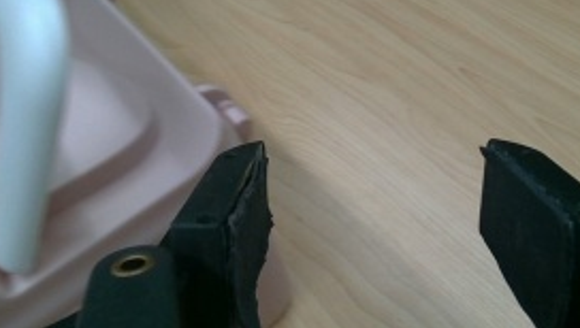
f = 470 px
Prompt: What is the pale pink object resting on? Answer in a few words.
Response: A light wood-grain surface

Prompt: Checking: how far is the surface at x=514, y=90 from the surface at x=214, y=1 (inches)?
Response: I'd say 12.4 in.

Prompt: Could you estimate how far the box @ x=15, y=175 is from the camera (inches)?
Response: Looks like 5.2 in.

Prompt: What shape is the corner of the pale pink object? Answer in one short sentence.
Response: The corner is rounded.

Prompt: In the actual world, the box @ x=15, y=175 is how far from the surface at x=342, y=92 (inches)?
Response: approx 10.8 in

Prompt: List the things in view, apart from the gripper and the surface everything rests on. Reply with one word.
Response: Container

